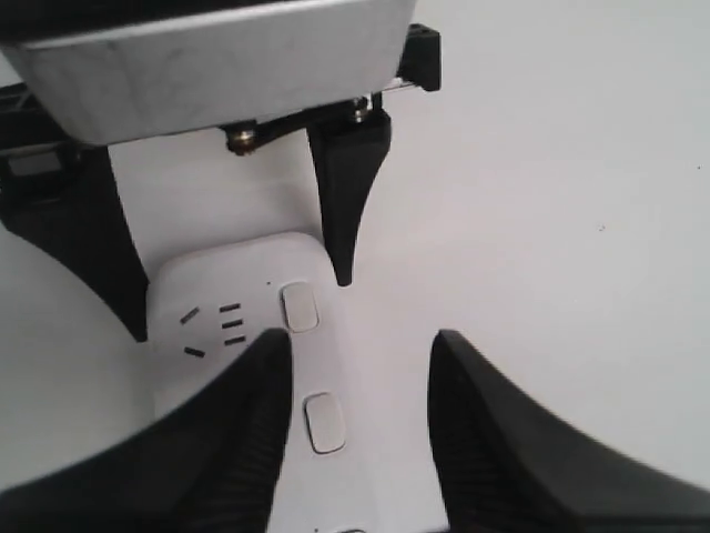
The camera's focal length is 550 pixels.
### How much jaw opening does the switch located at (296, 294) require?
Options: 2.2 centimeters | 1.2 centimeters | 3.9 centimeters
1.2 centimeters

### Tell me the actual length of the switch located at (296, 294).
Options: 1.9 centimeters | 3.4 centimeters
1.9 centimeters

